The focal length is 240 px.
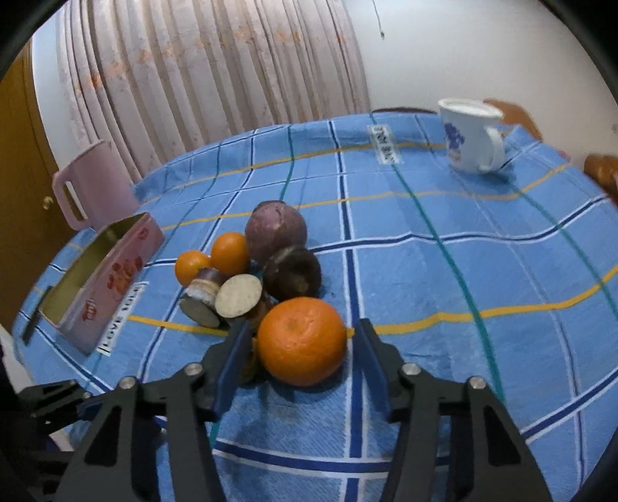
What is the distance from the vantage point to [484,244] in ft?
0.502

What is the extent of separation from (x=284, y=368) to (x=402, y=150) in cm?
36.1

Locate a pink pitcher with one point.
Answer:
(95, 182)

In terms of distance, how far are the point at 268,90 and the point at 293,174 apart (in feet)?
4.387

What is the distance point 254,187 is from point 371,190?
6.89 inches

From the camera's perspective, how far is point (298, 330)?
0.106 meters

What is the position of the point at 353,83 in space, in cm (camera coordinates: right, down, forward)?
(50.8, -176.0, 176.1)

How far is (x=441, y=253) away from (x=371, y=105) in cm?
263.5

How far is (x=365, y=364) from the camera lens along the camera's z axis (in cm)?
9.2

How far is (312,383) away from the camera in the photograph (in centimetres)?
10.5

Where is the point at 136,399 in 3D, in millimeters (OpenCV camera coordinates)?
(-55, 45, 55)

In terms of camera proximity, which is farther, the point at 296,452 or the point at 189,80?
the point at 189,80

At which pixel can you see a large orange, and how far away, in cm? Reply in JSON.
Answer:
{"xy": [301, 340], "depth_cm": 10.3}

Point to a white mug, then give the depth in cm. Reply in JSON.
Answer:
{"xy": [469, 135], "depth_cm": 21.4}

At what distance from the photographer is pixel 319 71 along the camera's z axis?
1.496 m

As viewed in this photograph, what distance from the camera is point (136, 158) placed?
85.8cm

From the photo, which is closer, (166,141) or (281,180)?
(281,180)

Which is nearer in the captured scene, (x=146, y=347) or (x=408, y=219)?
(x=146, y=347)

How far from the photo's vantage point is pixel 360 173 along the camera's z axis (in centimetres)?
29.7

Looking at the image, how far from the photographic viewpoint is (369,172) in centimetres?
29.5
